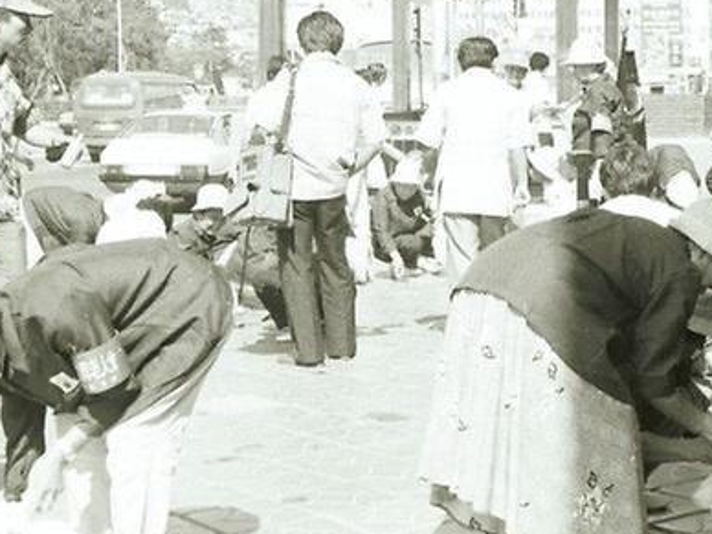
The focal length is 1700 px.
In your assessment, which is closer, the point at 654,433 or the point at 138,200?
the point at 654,433

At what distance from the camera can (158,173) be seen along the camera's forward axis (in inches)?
926

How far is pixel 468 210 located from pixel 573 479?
4.50 meters

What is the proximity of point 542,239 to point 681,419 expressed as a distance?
2.13 ft

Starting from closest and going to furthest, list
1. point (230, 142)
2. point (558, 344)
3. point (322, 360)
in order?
point (558, 344)
point (322, 360)
point (230, 142)

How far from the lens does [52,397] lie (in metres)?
4.70

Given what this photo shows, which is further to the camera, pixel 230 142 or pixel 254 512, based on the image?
pixel 230 142

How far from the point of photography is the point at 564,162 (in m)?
14.1

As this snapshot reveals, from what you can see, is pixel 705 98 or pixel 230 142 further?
pixel 705 98

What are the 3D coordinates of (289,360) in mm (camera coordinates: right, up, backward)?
(-362, -507, -9291)

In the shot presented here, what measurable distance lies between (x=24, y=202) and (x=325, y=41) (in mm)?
2671

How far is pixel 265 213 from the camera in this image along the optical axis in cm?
875

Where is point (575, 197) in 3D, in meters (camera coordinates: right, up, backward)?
(1.38, 0.44, -10.61)

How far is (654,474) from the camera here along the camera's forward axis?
6386 mm

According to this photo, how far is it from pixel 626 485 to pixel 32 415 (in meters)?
2.06

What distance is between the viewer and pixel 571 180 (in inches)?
501

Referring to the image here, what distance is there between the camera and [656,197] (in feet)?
18.9

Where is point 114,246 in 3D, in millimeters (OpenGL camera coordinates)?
(-687, 59, -4888)

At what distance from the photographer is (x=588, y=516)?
15.7ft

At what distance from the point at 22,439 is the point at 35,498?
1151mm

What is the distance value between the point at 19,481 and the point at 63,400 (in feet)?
3.65

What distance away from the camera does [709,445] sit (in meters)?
5.03

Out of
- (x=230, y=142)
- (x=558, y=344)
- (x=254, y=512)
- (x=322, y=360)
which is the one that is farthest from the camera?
(x=230, y=142)
